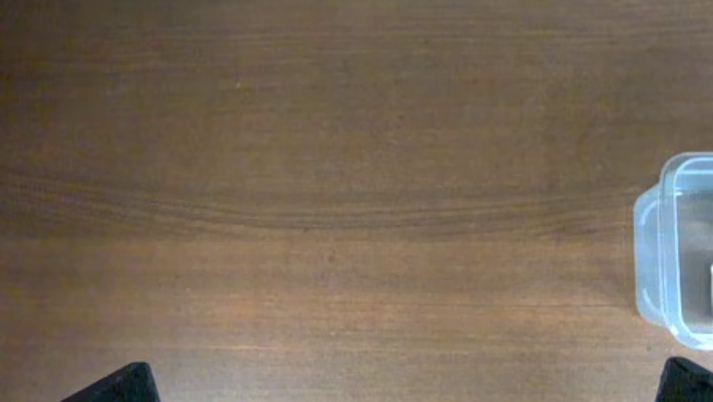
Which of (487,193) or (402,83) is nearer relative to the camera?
(487,193)

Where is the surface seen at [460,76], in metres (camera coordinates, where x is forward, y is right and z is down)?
(0.477, 0.099, -0.117)

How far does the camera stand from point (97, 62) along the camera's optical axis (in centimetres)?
55.7

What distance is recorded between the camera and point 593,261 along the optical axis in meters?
0.42

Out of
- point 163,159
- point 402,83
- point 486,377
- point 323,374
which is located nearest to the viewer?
point 486,377

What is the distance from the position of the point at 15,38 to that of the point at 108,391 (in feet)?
2.04

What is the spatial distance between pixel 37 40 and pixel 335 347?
44.9 centimetres

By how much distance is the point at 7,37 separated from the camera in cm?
58.4

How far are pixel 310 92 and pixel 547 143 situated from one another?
9.01 inches

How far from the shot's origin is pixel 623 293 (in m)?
0.42

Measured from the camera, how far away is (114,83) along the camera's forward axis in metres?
0.55

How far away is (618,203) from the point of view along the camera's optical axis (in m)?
0.43

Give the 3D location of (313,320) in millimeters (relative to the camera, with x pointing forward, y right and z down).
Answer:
(466, -37, 107)

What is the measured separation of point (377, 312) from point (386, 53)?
0.24 metres

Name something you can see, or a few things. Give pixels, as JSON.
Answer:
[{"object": "container", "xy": [648, 252]}]

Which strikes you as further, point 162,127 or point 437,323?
point 162,127

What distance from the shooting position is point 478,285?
0.44m

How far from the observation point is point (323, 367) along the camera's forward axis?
0.46 m
